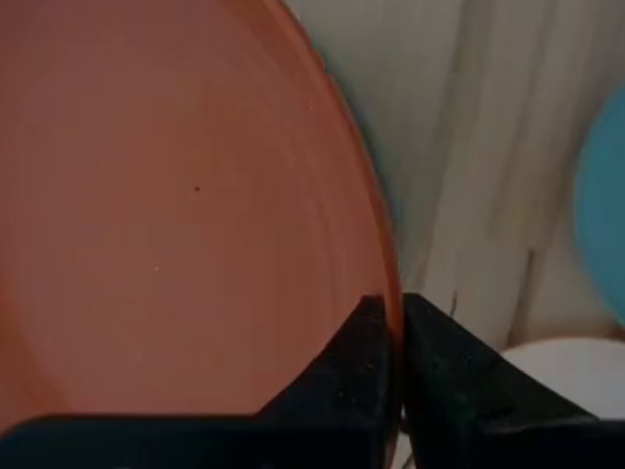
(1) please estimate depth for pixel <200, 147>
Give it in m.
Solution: 0.14 m
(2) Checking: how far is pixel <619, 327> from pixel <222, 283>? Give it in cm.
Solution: 24 cm
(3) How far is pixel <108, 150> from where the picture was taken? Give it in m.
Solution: 0.15 m
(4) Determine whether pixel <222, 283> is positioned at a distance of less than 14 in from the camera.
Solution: yep
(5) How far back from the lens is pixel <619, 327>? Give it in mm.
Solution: 275 mm
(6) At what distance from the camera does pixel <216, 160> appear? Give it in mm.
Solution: 138 mm
